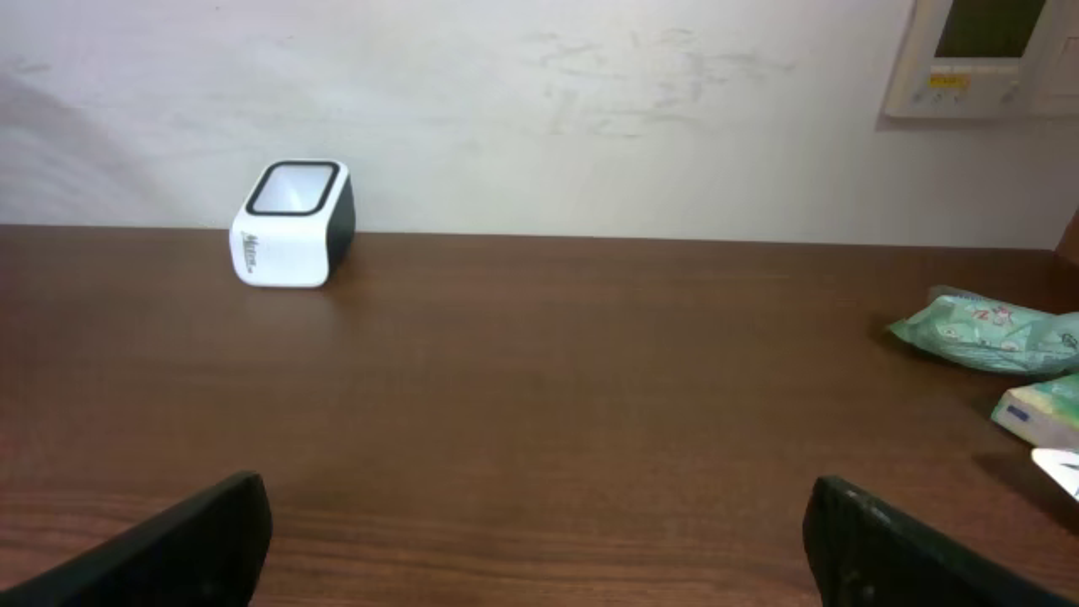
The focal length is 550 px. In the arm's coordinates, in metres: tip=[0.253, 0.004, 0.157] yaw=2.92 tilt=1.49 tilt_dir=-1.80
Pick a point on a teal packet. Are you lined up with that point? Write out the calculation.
Teal packet: at (995, 336)
Where the gripper would land if lowered straight down: below the picture
Offset right in the picture ≈ 0.329 m
Offset up in the picture ≈ 0.260 m
Picture right, in the arm's axes = (cos(yaw), sin(yaw)) = (cos(2.92), sin(2.92)) = (-0.976, 0.220)
Picture up, in the arm's axes = (-sin(yaw), cos(yaw)) = (-0.220, -0.976)
Move = offset right · picture right + offset up · picture up = 0.329 · (-0.976, 0.220) + 0.260 · (-0.220, -0.976) = (-0.378, -0.181) m
Goal = tip + move = (0.253, 0.004) + (-0.378, -0.181) = (-0.125, -0.177) m
Distance to move = √((-0.378)² + (-0.181)²) = 0.419 m
Lined up (within 0.02 m)? 0.419 ≥ 0.02, so no
